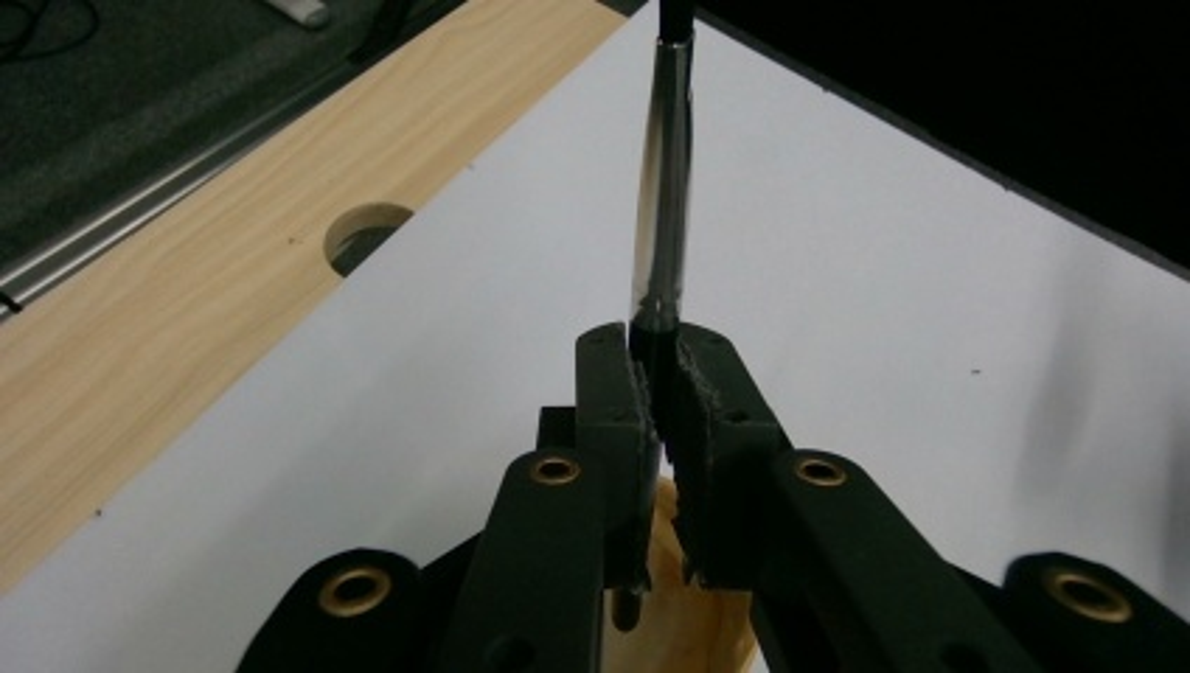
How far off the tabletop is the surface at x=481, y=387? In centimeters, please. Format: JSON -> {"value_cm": 0.0}
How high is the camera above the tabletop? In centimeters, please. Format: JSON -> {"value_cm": 22.7}
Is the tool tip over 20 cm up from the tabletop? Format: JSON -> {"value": false}
